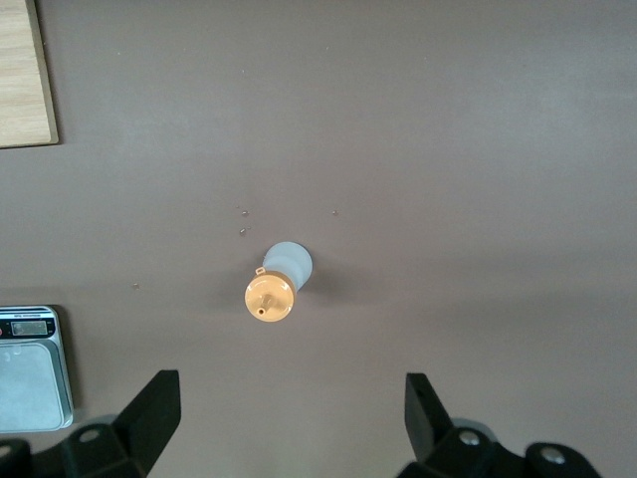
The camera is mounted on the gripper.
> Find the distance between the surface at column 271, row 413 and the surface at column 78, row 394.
0.320 m
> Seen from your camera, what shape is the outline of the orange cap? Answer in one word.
Round
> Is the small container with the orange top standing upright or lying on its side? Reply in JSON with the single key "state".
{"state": "upright"}
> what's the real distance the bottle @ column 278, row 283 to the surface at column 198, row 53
0.345 m
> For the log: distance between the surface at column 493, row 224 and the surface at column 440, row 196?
0.085 m
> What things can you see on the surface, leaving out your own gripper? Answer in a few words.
Orange-topped bottle, digital scale, wooden board, a few droplets
